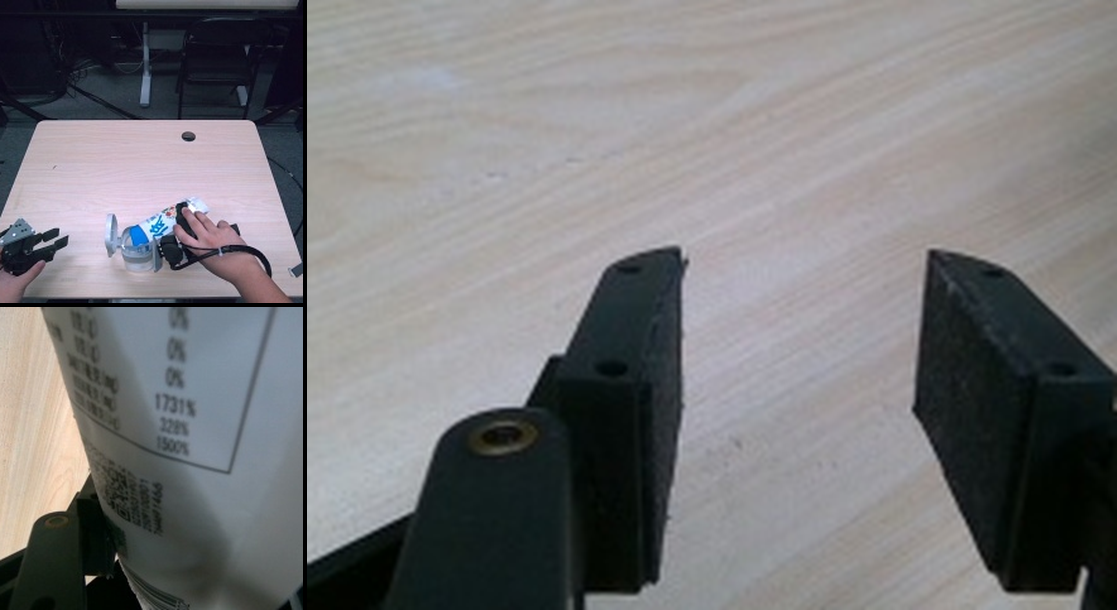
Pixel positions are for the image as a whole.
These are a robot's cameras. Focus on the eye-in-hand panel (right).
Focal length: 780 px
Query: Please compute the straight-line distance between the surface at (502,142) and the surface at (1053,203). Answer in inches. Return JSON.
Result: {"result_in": 6.4}
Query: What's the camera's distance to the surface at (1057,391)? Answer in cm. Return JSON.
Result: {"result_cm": 7.7}
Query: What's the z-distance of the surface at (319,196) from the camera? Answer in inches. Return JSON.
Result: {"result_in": 7.7}
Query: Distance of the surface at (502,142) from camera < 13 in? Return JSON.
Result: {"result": true}
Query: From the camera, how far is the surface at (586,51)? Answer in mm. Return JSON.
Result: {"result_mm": 243}
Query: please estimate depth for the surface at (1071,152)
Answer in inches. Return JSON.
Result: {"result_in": 9.8}
